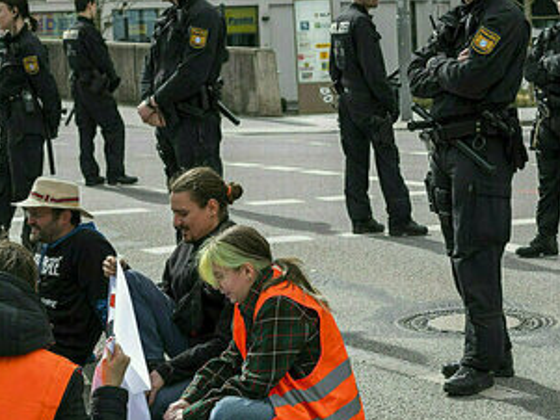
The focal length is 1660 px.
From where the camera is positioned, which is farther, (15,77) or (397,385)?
(15,77)

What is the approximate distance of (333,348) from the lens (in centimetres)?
635

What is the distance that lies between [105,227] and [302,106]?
1824cm

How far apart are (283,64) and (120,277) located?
216 feet

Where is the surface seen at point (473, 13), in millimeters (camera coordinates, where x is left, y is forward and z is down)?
(-889, 7607, -902)

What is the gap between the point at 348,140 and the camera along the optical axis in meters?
13.4

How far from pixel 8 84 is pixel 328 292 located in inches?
162

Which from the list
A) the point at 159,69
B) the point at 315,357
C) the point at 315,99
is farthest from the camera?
the point at 315,99

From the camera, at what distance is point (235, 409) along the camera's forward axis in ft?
20.8

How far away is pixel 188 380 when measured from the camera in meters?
7.13

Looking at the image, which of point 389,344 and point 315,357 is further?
point 389,344

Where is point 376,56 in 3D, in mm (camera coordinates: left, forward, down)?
(-780, 13363, -1235)

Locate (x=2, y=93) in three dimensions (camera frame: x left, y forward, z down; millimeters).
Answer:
(2227, 13562, -934)

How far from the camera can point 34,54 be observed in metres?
13.7

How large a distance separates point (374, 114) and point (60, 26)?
58.3 metres

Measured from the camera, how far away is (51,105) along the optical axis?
45.2ft

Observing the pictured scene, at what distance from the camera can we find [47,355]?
480 centimetres

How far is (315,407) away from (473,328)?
1.63m

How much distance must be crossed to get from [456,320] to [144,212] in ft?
20.2

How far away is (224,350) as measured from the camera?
7138mm

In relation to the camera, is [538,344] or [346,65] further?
[346,65]

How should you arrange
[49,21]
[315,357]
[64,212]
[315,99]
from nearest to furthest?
1. [315,357]
2. [64,212]
3. [315,99]
4. [49,21]

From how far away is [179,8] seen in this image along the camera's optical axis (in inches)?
477
